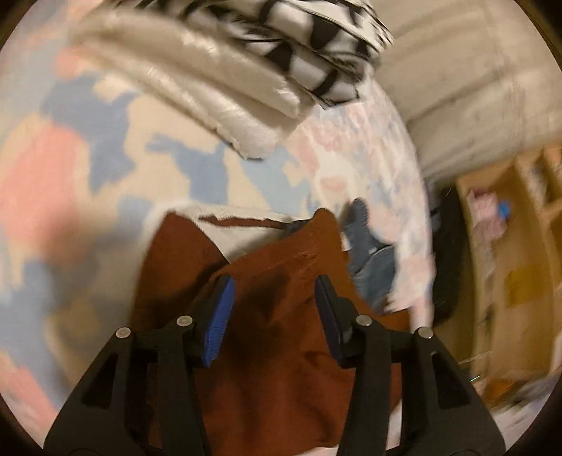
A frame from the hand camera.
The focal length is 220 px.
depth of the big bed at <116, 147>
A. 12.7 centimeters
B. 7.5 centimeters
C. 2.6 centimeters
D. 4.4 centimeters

A.

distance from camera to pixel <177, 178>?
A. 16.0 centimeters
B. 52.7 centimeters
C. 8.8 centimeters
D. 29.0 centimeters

A.

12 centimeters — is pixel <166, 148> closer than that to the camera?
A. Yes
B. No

B.

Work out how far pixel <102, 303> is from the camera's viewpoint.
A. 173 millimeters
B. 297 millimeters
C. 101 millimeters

C.

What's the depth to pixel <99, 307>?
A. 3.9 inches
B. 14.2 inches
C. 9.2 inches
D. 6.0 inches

A.

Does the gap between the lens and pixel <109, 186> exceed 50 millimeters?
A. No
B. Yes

B.

